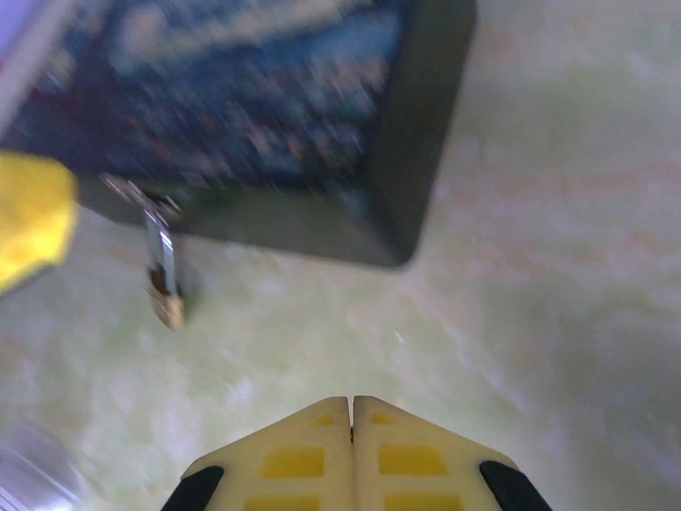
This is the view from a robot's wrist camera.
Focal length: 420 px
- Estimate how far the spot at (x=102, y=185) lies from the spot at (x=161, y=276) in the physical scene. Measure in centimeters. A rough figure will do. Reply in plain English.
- As the crow flies, the spot at (x=161, y=276) to the spot at (x=102, y=185) is 6cm.
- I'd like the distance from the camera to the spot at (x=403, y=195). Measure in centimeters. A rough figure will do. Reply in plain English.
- The camera is separated from the spot at (x=403, y=195) by 17cm.
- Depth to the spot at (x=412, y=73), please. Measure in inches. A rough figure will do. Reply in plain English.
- In this image, the depth of the spot at (x=412, y=73) is roughly 6in.
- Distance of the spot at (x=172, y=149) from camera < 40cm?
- yes
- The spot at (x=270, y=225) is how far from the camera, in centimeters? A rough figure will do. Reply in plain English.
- Looking through the camera, the spot at (x=270, y=225) is about 19cm away.
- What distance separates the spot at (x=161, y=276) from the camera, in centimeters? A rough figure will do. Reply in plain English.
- The estimated depth of the spot at (x=161, y=276) from the camera is 23cm.
